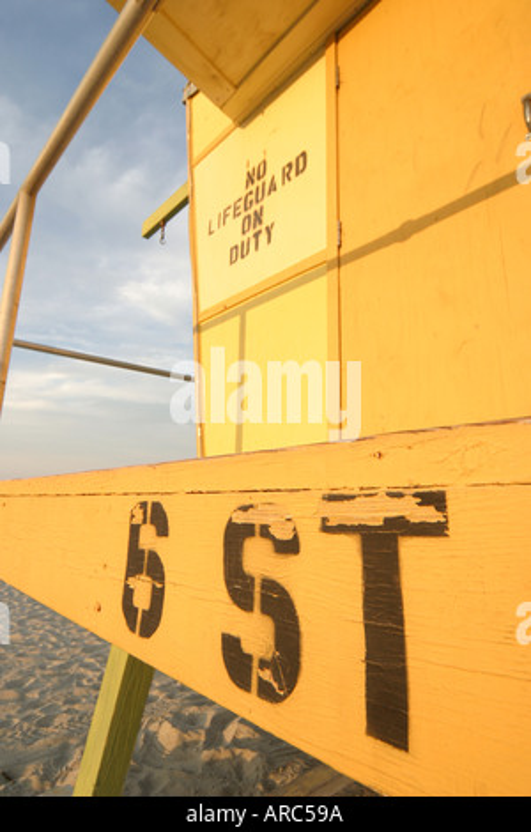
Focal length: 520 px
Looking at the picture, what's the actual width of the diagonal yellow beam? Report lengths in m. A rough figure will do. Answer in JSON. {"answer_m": 0.1}
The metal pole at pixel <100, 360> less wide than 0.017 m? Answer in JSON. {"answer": false}
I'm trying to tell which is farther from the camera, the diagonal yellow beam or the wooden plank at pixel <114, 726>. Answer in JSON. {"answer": "diagonal yellow beam"}
